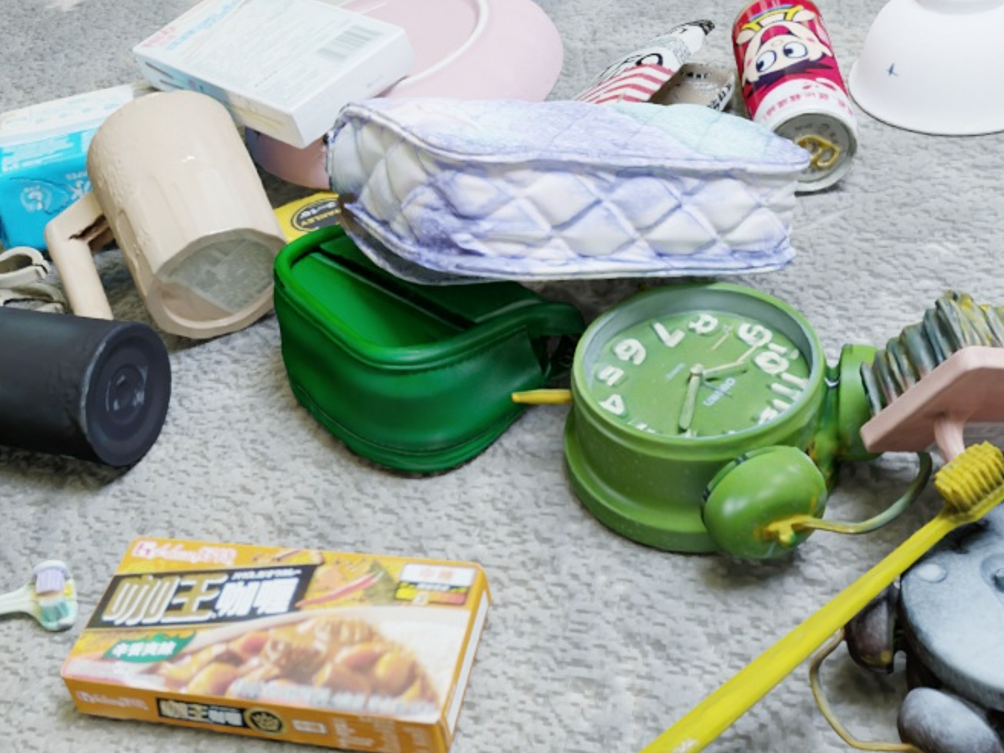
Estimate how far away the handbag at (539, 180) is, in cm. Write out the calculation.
Opposite edges: (325, 171), (805, 171)
Real size ≈ 21.6 cm
Size in pixels = 805 - 325 = 480 px
Focal length ≈ 1400 px
Distance = focal length · real size / size in pixels = 1400 · 21.6 / 480 = 63.0 cm
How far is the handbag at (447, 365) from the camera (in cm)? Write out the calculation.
Opposite edges: (274, 269), (568, 363)
Real size ≈ 14.5 cm
Size in pixels = √((568 - 274)² + (363 - 269)²) = 309 px
Distance = focal length · real size / size in pixels = 1400 · 14.5 / 309 = 65.7 cm
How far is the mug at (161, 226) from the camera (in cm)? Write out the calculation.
Opposite edges: (168, 91), (169, 334)
Real size ≈ 12.6 cm
Size in pixels = √((169 - 168)² + (334 - 91)²) = 243 px
Distance = focal length · real size / size in pixels = 1400 · 12.6 / 243 = 72.6 cm
